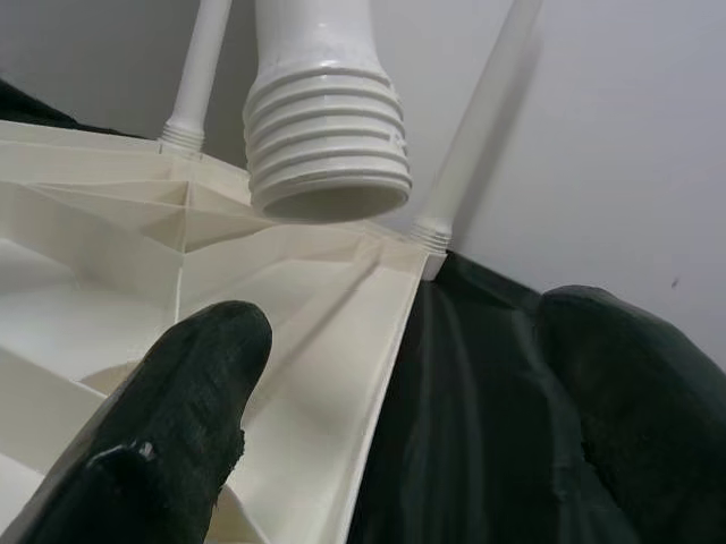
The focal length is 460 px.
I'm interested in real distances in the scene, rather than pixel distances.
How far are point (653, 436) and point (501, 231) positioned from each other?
0.491 metres

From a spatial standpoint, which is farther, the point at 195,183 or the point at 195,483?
the point at 195,183

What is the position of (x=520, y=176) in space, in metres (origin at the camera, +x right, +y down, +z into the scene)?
(0.181, -0.105, 0.531)

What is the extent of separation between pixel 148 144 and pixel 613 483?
20.09 inches

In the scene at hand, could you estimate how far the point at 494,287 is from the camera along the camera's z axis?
1.650ft

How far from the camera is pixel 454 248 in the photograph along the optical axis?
554 mm

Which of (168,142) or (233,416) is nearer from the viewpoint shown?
(233,416)

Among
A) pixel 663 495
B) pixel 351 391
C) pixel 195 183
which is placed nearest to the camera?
pixel 663 495

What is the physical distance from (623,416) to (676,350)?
0.042 ft

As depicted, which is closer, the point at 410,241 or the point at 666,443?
the point at 666,443

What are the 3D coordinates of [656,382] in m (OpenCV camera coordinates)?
(0.043, 0.017, 0.067)

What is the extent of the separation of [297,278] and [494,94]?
28.2 cm

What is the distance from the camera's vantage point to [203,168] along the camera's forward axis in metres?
0.504

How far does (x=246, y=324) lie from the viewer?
92 millimetres

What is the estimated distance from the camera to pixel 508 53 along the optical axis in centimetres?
44.5

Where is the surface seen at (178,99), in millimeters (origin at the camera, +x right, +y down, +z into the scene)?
(-210, -191, 521)

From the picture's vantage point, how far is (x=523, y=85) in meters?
0.527

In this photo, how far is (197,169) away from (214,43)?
0.149 meters

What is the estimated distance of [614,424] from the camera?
2.89 inches

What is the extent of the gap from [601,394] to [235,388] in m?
0.062

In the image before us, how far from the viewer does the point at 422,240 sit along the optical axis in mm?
466

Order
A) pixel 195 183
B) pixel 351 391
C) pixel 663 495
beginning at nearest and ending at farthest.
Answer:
1. pixel 663 495
2. pixel 351 391
3. pixel 195 183

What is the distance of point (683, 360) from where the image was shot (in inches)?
2.65
